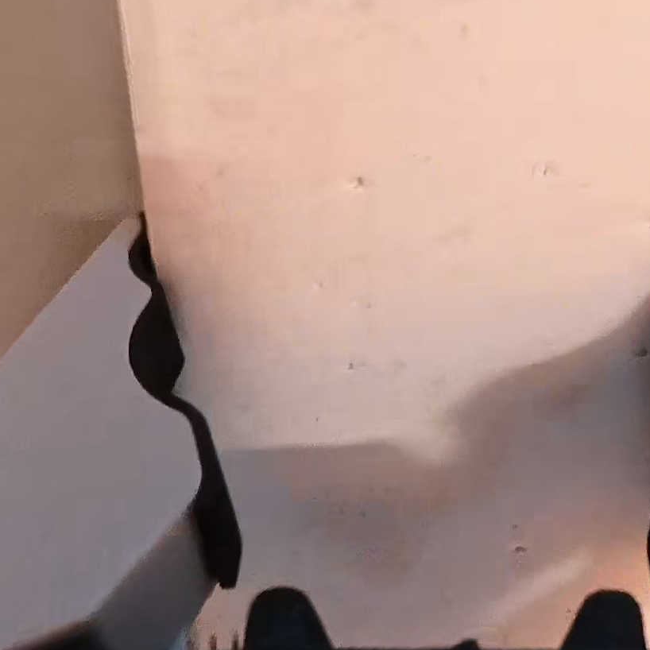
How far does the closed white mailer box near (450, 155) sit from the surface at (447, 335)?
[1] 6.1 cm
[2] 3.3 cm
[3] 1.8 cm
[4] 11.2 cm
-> 2
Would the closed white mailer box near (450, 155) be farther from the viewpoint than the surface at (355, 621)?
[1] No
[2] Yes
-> 1
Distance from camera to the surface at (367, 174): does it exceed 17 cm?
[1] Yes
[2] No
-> 2
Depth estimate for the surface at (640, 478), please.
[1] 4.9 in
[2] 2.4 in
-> 1
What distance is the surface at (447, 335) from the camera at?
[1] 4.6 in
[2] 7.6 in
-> 1
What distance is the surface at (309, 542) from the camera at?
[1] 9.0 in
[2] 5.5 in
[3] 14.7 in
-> 2
